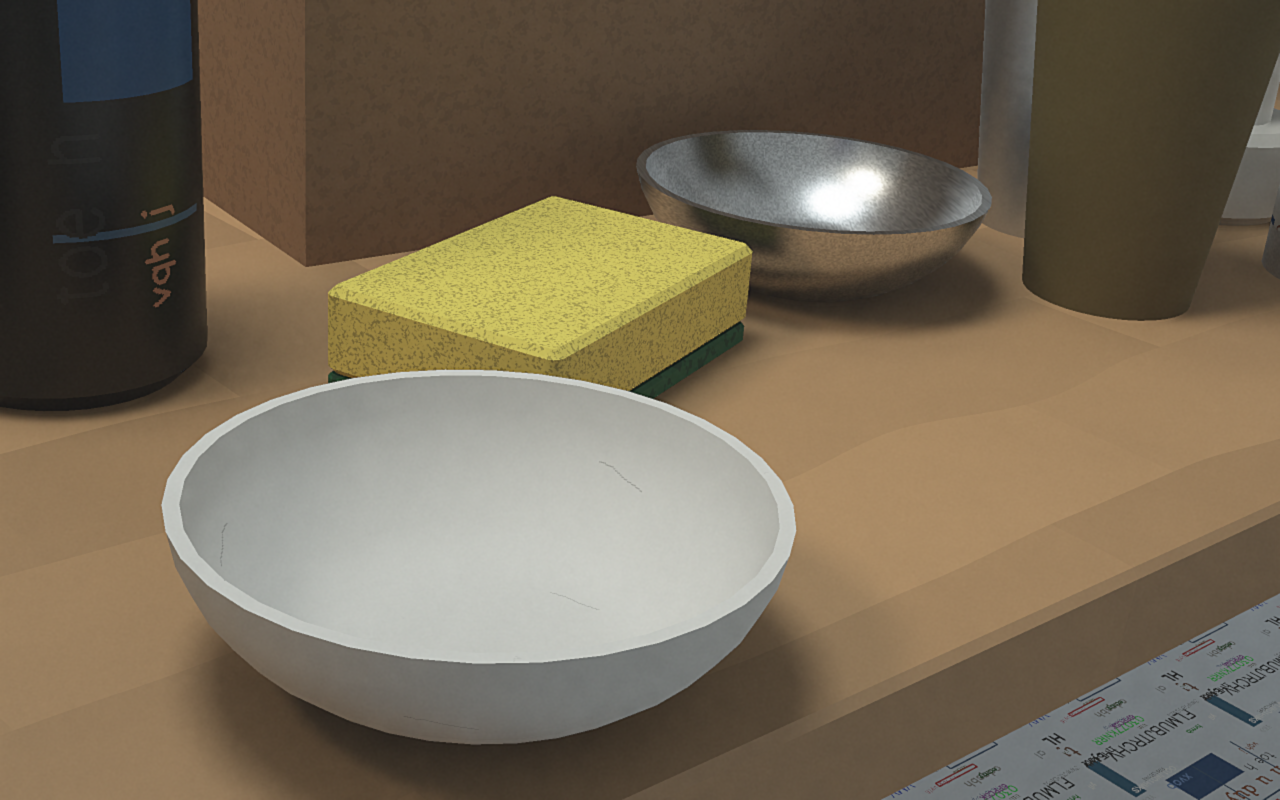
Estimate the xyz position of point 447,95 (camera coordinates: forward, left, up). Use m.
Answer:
(0.519, 0.059, 0.094)

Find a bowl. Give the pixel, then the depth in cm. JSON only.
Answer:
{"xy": [818, 199], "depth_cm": 57.3}

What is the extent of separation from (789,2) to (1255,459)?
9.52 inches

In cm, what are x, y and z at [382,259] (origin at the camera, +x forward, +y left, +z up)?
(52.4, 8.0, 4.4)

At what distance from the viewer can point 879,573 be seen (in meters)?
0.365

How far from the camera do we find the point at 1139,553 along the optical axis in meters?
0.382

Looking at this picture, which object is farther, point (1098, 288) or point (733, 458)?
point (1098, 288)

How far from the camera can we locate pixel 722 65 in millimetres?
581

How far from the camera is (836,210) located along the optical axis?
1.870 feet

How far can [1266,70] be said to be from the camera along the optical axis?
19.54 inches

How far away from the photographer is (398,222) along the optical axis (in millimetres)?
526

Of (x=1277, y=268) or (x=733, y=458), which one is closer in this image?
(x=733, y=458)

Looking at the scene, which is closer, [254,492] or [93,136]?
[254,492]

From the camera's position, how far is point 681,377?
45.1 centimetres

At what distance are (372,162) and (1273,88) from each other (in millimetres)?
339

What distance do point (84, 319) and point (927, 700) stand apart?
0.692 ft

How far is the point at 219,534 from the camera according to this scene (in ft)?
1.038

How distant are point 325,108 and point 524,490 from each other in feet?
0.611
